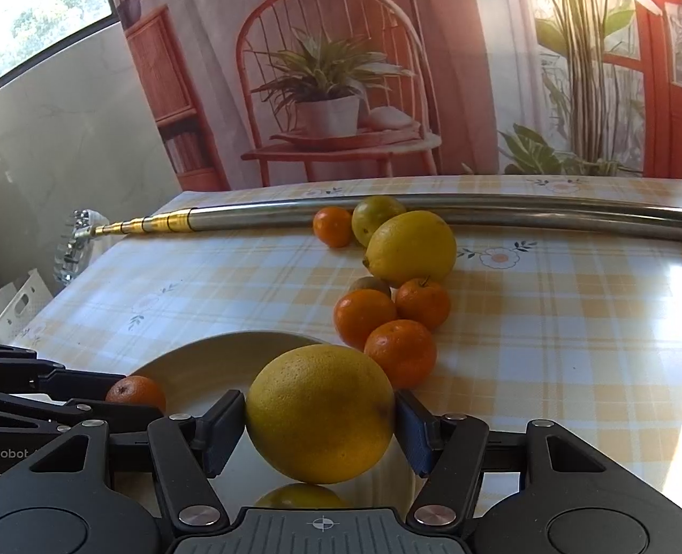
The point at (432, 195) or the large yellow citrus at (321, 411): which one is farther away from the camera?

The point at (432, 195)

what is distance between the point at (29, 425) and the large yellow citrus at (321, 411)

117 mm

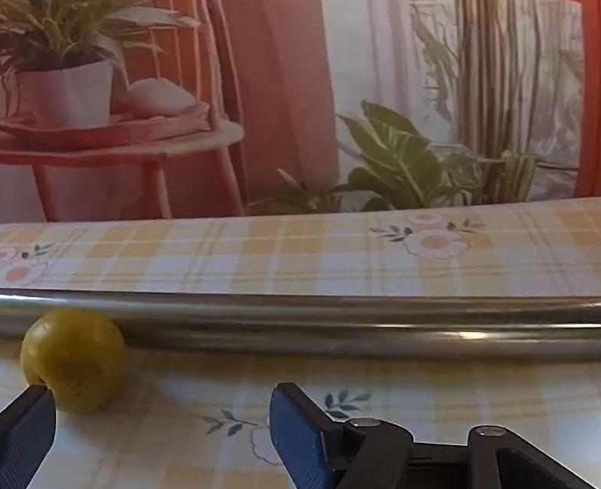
The point at (388, 383) or the point at (162, 232): which one is farther away from the camera?

The point at (162, 232)

what is distance between the point at (567, 272) and the long metal pole at (343, 319)

146 mm

